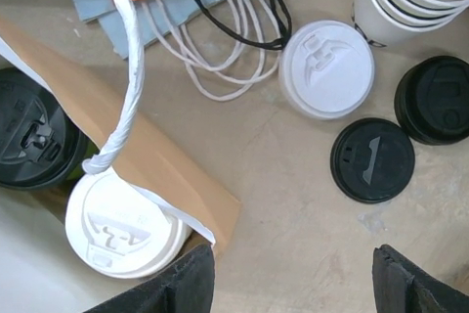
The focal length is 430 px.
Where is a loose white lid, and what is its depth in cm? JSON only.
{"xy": [325, 57], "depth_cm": 39.3}
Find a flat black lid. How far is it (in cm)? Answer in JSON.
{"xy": [372, 159], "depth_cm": 44.0}
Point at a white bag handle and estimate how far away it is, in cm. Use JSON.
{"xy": [132, 75], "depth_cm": 10.2}
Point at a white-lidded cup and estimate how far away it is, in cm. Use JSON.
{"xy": [125, 227], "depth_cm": 31.2}
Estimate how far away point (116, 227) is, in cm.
31.2
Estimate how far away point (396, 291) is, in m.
0.115
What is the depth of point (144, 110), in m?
0.425
